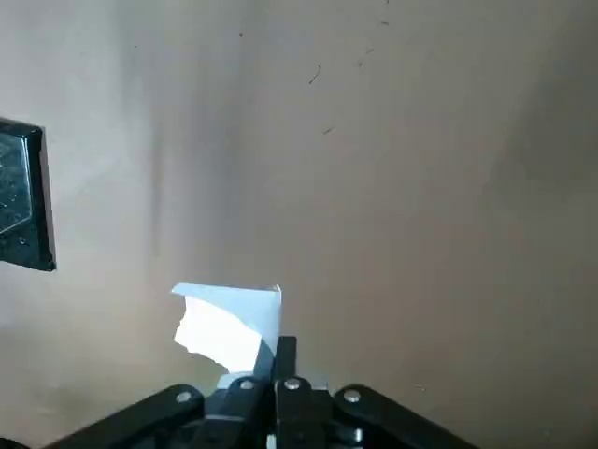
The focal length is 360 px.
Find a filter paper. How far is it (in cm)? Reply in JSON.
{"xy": [226, 325], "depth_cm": 16.0}
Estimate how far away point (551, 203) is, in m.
0.407
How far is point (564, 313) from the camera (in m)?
0.469
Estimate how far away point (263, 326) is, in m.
0.151
